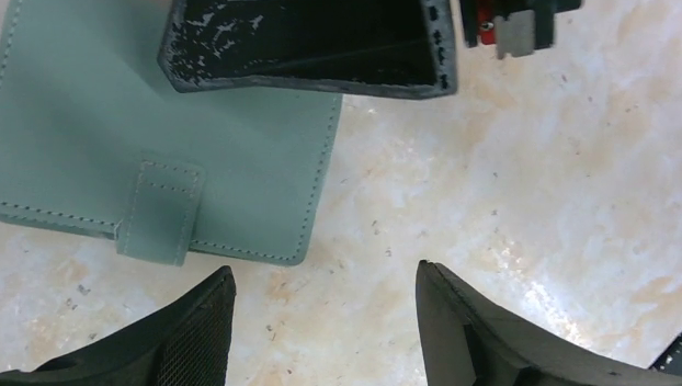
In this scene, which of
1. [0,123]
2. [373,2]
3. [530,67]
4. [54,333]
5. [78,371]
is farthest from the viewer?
[530,67]

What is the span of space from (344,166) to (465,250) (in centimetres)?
7.3

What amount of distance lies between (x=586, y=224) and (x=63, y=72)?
0.774 ft

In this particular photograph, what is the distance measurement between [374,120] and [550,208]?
0.103m

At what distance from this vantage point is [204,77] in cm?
12.7

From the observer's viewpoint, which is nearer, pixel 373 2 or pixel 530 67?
pixel 373 2

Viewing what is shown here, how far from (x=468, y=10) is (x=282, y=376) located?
167 millimetres

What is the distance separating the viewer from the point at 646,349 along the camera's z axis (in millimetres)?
276

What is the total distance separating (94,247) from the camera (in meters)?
0.170

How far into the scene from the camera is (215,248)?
16.2 cm

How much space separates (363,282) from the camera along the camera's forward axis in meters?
0.208

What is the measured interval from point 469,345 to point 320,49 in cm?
7.3

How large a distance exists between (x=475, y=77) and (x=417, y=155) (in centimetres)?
4.2

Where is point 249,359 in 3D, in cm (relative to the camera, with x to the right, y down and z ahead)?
(-3.9, 7.1, 19.8)

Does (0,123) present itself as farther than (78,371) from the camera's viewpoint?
Yes

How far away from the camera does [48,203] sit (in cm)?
14.0

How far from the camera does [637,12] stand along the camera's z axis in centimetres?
22.5

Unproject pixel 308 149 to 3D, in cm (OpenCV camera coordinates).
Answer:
(-1.2, -1.5, 16.9)

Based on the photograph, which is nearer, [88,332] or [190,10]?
[190,10]

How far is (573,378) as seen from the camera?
6.2 cm

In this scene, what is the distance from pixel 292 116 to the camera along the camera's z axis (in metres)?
0.164

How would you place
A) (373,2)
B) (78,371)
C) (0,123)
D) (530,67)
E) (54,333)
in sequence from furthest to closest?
1. (530,67)
2. (54,333)
3. (0,123)
4. (373,2)
5. (78,371)

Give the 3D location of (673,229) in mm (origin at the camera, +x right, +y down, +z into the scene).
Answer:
(184, 20, 262)
